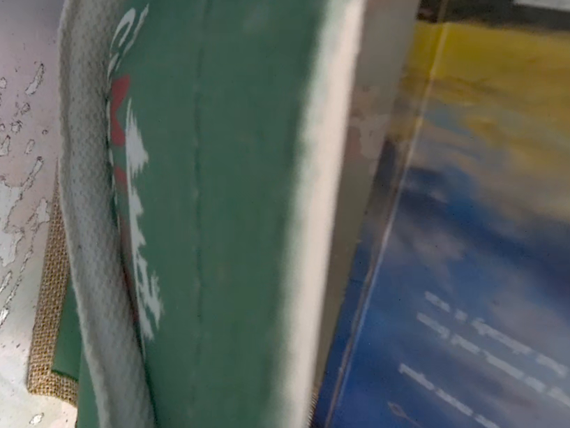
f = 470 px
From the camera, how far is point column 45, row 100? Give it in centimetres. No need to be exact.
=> About 22 cm.
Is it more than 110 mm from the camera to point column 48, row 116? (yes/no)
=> Yes
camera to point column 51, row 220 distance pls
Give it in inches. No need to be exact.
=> Somewhere near 9 in.
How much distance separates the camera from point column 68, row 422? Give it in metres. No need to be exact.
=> Estimated at 0.26 m.
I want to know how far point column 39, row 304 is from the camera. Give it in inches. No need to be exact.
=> Its depth is about 9 in.
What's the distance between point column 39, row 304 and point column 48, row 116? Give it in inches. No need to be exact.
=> Roughly 4 in.
